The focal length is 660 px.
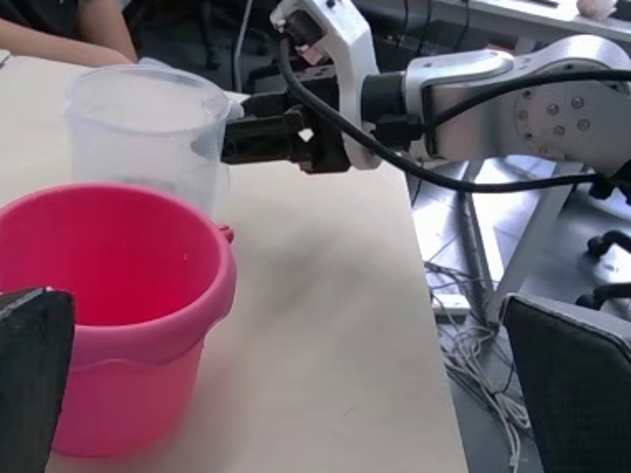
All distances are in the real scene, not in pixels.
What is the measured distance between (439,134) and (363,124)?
4.4 cm

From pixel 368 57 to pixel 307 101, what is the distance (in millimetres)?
46

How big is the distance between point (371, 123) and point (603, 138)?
0.409ft

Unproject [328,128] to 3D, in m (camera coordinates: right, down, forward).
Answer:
(0.007, -0.065, 0.404)

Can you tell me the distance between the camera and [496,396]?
1312 mm

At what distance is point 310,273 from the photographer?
1.450 feet

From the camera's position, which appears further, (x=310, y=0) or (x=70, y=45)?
(x=70, y=45)

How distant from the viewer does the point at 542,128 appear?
1.188ft

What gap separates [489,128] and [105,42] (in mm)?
735

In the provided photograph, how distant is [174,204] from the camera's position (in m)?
0.307

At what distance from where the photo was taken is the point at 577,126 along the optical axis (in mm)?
357

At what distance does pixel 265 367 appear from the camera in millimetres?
362

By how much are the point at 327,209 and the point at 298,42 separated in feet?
0.512

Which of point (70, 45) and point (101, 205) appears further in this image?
point (70, 45)

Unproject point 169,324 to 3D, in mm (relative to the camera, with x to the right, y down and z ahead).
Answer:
(-55, 34, 243)

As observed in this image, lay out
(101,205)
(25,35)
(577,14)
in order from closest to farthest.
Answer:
(101,205)
(25,35)
(577,14)

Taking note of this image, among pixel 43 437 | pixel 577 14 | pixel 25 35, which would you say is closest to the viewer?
pixel 43 437

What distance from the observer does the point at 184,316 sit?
0.792ft

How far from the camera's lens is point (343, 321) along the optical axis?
0.407m

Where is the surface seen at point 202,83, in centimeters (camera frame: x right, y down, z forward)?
(-7.2, -9.6, 41.2)

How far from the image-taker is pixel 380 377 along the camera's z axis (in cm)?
37.3

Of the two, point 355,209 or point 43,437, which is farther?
point 355,209

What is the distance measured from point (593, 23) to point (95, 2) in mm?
846
